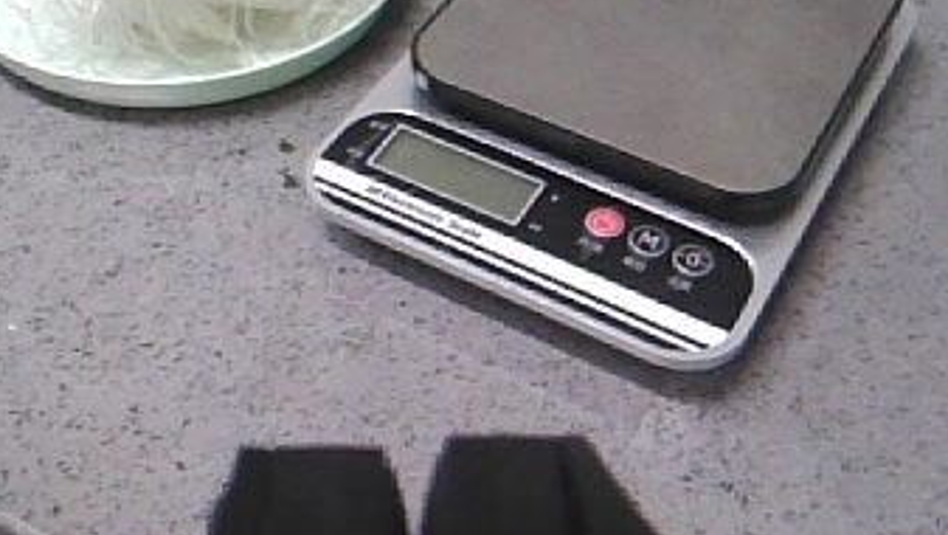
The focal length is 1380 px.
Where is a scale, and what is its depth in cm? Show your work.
Location: (611, 133)
Edge pixels: (445, 5), (821, 203)
Span in pixels = sqrt((821 - 445)**2 + (203 - 5)**2) = 425 px
Real span ~ 14.1 cm
Depth = focal length * real span / span in pixels = 1380 * 14.1 / 425 = 45.8 cm
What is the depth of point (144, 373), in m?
0.41
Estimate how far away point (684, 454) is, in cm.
38.9
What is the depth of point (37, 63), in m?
0.49
